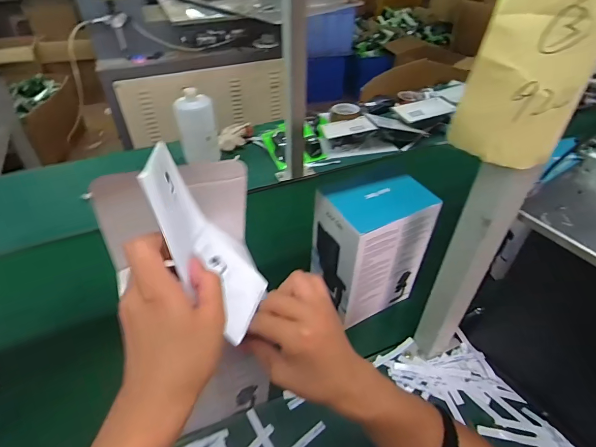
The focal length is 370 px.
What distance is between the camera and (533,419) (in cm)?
52.0

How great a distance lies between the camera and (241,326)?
0.34 metres

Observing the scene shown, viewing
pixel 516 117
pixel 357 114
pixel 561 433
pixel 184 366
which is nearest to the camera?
pixel 184 366

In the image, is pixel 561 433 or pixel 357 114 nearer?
pixel 561 433

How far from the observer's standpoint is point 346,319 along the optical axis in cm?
61.5

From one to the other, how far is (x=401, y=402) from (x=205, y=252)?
250 millimetres

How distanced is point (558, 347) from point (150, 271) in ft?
1.77

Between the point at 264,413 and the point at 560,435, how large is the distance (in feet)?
1.34

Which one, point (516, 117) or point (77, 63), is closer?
point (516, 117)

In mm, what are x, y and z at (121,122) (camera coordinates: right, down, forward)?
(-925, -530, 1927)

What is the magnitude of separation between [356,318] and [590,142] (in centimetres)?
41.0

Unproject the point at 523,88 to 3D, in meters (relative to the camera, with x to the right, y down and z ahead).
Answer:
(0.178, -0.106, 0.289)

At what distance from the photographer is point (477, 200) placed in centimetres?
39.4

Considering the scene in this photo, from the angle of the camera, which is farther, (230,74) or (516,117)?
(230,74)

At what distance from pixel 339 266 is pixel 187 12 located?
1.92m

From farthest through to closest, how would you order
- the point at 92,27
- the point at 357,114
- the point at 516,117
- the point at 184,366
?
the point at 92,27 > the point at 357,114 > the point at 516,117 > the point at 184,366

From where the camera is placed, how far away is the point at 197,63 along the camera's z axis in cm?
192.0

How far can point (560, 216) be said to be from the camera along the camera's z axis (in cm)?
40.1

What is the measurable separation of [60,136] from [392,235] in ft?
7.74

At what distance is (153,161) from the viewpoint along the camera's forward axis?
0.27 meters

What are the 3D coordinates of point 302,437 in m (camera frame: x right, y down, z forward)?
(0.006, 0.294, 0.504)

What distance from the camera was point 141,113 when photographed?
193.4cm

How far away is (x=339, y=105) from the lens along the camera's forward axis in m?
1.20
